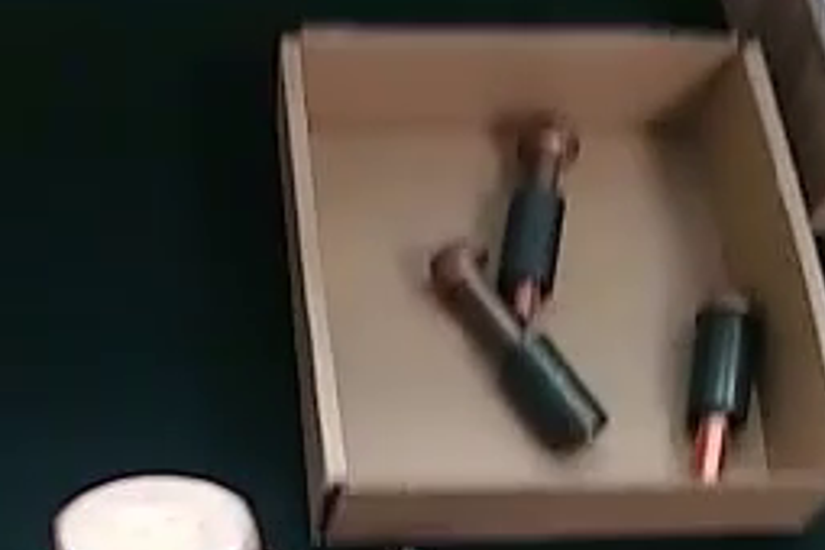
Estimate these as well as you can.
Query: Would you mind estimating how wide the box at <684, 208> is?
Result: ~19.0 centimetres.
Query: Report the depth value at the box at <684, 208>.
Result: ~58.8 centimetres.
